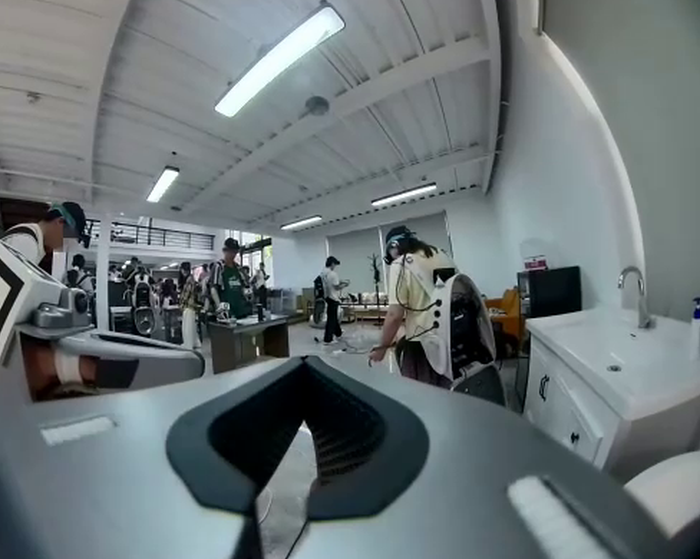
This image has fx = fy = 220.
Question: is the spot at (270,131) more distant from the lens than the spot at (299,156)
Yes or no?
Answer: No

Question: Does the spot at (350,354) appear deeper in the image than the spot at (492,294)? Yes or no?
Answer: No

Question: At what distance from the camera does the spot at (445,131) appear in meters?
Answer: 2.45 meters

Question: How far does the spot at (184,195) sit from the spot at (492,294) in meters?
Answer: 6.47 meters

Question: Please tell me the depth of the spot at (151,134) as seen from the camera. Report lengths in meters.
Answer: 1.48 meters

